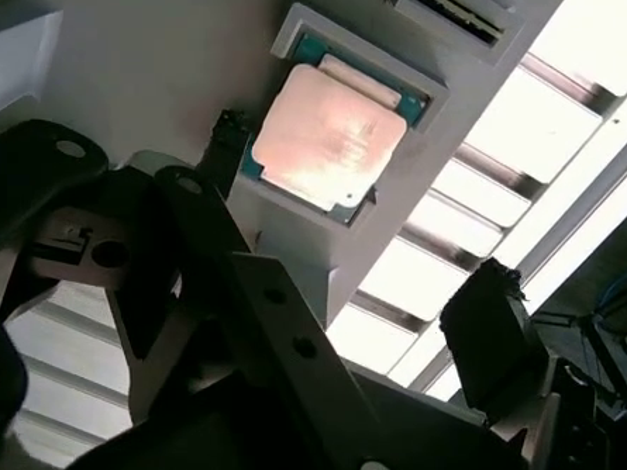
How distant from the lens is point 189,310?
0.093m

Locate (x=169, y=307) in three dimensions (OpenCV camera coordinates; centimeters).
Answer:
(-2.6, 1.3, 10.2)

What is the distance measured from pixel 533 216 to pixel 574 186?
0.019 meters

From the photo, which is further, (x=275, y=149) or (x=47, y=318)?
(x=47, y=318)

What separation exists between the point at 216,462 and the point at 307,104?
5.41 inches

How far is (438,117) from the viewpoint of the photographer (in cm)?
19.8

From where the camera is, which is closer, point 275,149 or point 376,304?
point 275,149

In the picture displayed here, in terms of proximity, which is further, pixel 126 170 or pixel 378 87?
pixel 378 87

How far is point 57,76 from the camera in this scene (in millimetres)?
199

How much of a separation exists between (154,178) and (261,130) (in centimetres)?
8.5

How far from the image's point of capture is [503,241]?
232mm

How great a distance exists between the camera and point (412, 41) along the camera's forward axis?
0.607 feet

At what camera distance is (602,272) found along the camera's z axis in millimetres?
1230

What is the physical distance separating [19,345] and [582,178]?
268 mm

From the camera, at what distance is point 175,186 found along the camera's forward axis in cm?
10.8

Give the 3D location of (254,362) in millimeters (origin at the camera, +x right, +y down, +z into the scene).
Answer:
(-8, 18, 78)

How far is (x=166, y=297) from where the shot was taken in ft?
0.339
